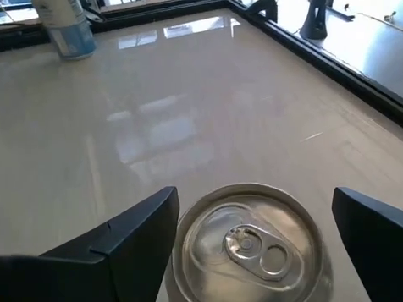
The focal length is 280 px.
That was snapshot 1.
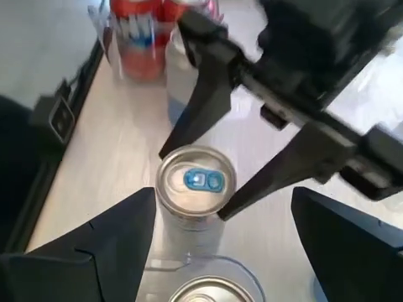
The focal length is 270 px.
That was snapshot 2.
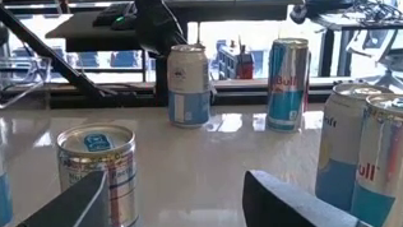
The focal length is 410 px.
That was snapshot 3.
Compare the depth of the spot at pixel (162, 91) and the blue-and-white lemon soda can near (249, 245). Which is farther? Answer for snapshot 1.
The spot at pixel (162, 91) lies farther out.
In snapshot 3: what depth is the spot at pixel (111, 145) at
It's about 0.263 m away.
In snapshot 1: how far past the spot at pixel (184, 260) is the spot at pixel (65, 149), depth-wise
Approximately 0.103 m.
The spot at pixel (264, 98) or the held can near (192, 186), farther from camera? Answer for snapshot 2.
Probably the spot at pixel (264, 98).
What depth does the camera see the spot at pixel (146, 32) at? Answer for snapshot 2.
I'd estimate 0.344 m.
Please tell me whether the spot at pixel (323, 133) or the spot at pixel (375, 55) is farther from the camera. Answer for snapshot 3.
The spot at pixel (375, 55), I'd say.
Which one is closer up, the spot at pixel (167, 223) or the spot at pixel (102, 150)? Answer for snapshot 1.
Should be the spot at pixel (167, 223).
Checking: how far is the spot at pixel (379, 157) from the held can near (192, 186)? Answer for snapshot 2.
About 0.099 m, straight-line.
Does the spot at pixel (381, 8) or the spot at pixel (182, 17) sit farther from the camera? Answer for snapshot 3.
The spot at pixel (381, 8) is the more distant one.
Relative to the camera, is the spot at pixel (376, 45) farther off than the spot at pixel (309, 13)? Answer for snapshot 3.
yes
